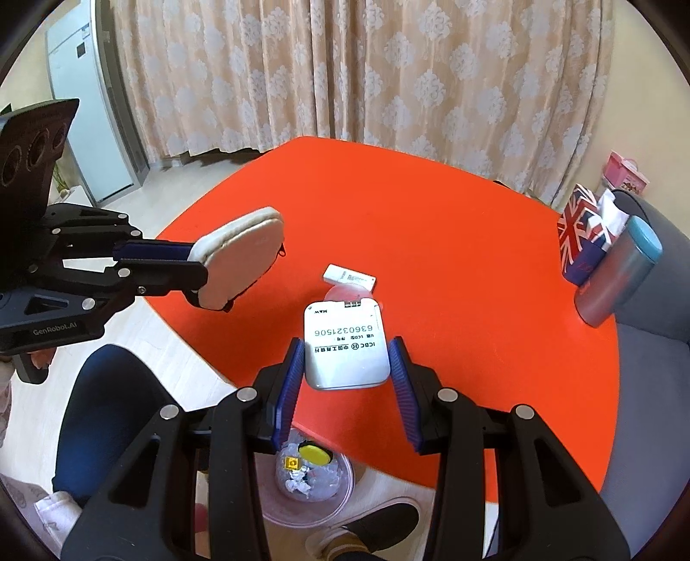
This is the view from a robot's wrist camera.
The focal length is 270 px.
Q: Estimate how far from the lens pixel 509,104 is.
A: Roughly 30.8 inches
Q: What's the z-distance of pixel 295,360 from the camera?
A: Roughly 4.1 inches
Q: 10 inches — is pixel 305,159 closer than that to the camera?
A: No
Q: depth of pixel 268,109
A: Roughly 43.8 inches
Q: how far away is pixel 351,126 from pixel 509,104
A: Roughly 29.2 inches
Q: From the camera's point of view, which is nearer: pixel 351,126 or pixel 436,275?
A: Pixel 436,275
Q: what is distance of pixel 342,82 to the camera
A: Roughly 36.0 inches
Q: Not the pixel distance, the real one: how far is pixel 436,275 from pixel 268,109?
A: Roughly 50.4 inches
